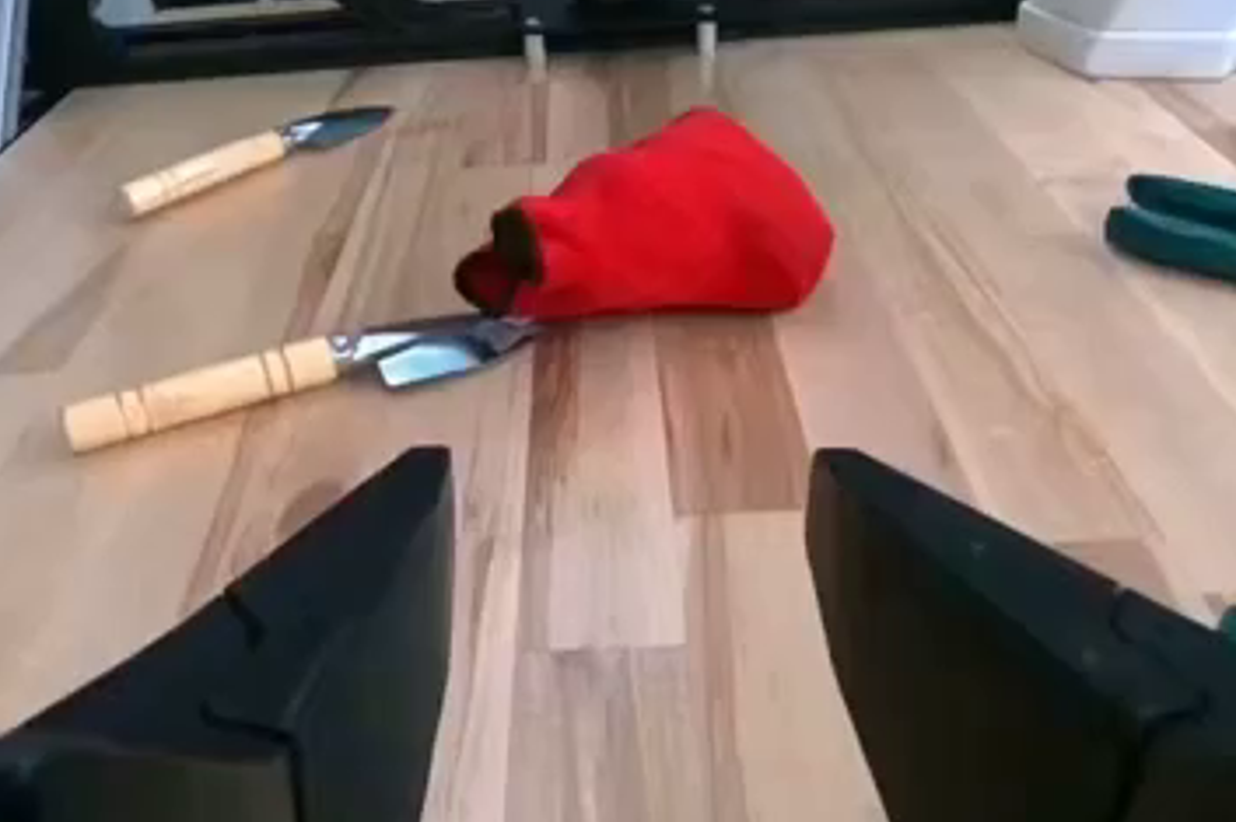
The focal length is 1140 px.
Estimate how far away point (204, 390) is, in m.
0.392
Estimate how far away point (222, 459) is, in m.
0.375
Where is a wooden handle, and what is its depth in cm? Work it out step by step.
Location: (236, 383)
Edge pixels: (69, 431), (335, 357)
Apparent span = sqrt((335 - 69)^2 + (431 - 357)^2) = 276 px
Actual span ≈ 9.2 cm
Depth = focal length * actual span / apparent span = 1140 * 9.2 / 276 = 38.0 cm
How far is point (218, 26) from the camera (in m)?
0.769
